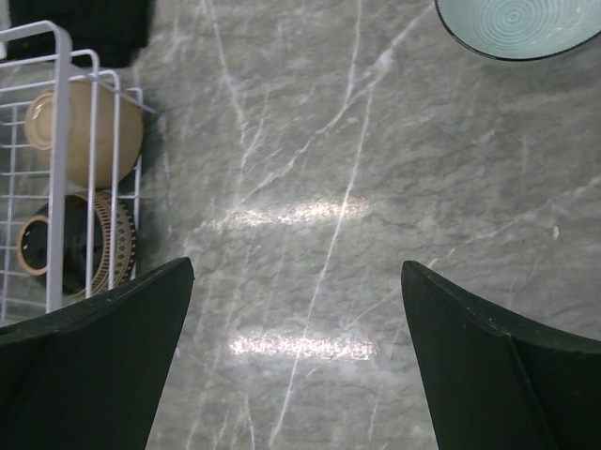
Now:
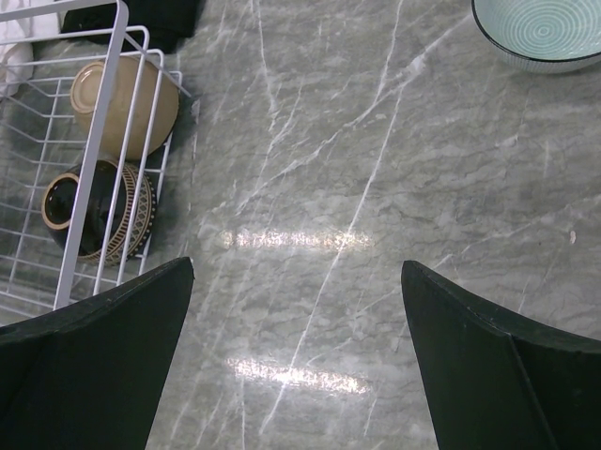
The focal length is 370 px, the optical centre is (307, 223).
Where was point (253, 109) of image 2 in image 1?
[220, 121]
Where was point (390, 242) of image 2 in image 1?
[375, 251]
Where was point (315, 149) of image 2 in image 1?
[290, 160]
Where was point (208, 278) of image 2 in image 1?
[200, 300]
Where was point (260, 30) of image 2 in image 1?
[217, 34]
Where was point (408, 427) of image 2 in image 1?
[409, 429]
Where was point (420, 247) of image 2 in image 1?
[405, 254]
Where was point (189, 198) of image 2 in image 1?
[168, 220]
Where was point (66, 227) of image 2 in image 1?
[45, 271]
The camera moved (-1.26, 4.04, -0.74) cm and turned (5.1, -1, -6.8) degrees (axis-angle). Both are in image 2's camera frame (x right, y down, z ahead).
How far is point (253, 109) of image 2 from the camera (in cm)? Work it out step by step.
In image 1: (220, 121)
Lens distortion: small
Corrected for the turn = (220, 121) rotated by (-5.1, 1, 6.8) degrees = (239, 147)
Disparity in y = 147 - 109 = 38 px
Pixels from centre = 147 - 223 = -76 px
Depth = (focal length * move down - pixels from centre * move ahead) / disparity = (370 * 4.04 - (-76) * (-0.74)) / 38 = (1494.8 - 56.24) / 38 = 1438.56 / 38 = 37.9 cm
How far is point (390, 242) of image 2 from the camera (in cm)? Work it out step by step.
In image 1: (375, 251)
Lens distortion: small
Corrected for the turn = (375, 251) rotated by (-5.1, 1, 6.8) degrees = (377, 293)
Disparity in y = 293 - 242 = 51 px
Pixels from centre = 293 - 223 = 70 px
Depth = (focal length * move down - pixels from centre * move ahead) / disparity = (370 * 4.04 - 70 * (-0.74)) / 51 = (1494.8 - (-51.8)) / 51 = 1546.6 / 51 = 30.3 cm
